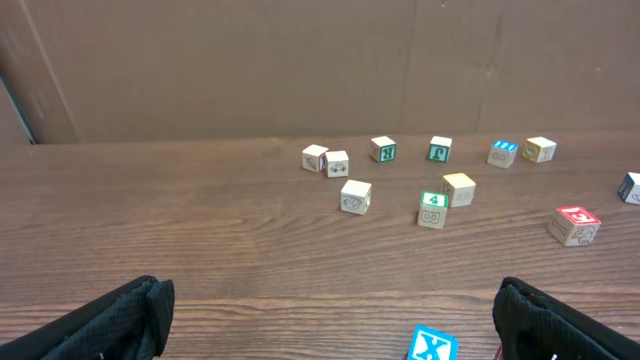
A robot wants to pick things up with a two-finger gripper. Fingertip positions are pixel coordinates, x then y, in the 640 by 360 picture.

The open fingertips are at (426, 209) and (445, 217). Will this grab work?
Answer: No

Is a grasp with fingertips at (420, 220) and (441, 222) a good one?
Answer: No

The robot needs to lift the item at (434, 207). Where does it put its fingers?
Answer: [[409, 212], [453, 219]]

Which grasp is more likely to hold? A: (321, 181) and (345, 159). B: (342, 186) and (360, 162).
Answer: A

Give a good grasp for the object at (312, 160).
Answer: [[296, 165], [353, 171]]

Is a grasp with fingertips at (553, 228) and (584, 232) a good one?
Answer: No

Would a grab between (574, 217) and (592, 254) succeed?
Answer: Yes

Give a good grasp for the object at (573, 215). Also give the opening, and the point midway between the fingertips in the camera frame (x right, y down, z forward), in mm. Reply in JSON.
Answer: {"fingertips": [[549, 214], [591, 254]], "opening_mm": 68, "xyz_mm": [272, 57, 354]}

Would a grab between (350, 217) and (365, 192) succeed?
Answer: Yes

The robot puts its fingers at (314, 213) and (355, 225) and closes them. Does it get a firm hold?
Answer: No

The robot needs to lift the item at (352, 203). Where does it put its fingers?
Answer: [[336, 199], [376, 208]]

